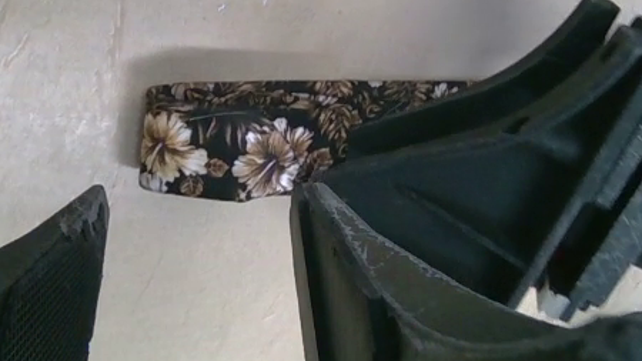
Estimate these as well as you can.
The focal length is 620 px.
Q1. The cloth near x=240, y=137 sideways from the fingers: how far? Report lengths in millimetres. A rough figure will do.
A1. right: 7

Q2. How far must the jaws travel forward to reach the level of the cloth near x=240, y=137? Report lengths in millimetres. A rough figure will do. Number only.
A2. 56

